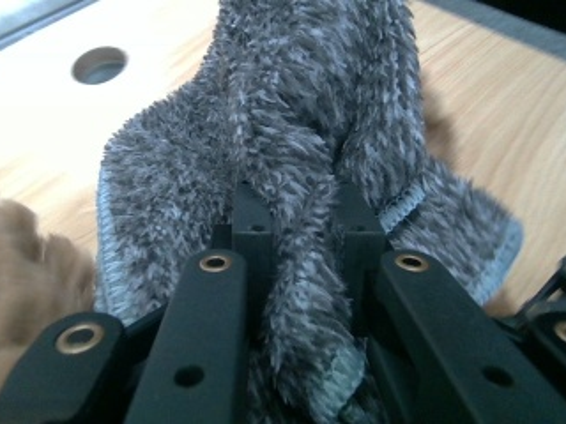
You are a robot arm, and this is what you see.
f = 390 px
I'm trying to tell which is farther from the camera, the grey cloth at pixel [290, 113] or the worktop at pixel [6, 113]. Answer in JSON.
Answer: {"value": "worktop"}
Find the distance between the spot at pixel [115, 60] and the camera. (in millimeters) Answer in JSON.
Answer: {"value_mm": 320}
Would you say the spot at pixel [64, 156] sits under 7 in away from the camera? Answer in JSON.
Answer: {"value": false}
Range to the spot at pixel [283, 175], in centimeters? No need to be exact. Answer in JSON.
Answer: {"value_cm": 10}
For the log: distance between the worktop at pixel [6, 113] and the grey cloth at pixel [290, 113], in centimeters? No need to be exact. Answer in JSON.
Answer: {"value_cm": 29}
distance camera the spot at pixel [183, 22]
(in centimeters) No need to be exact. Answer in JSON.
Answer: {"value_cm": 34}
